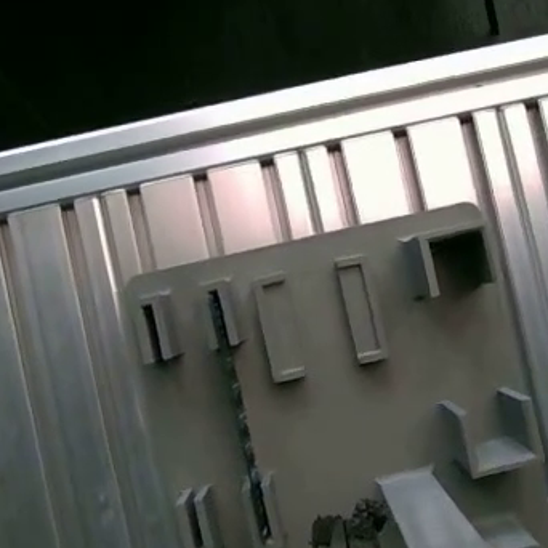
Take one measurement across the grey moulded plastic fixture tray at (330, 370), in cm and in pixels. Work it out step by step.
Real size ≈ 20.2 cm
Opposite edges: (165, 477), (528, 398)
Size in pixels = √((528 − 165)² + (477 − 398)²) = 371 px
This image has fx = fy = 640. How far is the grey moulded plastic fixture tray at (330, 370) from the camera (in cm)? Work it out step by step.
Depth = focal length × real size / size in pixels = 640 × 20.2 / 371 = 34.8 cm
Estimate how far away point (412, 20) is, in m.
1.232
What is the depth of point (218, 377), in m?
0.359
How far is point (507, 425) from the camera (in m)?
0.348
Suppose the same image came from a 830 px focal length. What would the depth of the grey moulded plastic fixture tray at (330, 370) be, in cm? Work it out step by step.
Depth = focal length × real size / size in pixels = 830 × 20.2 / 371 = 45.2 cm
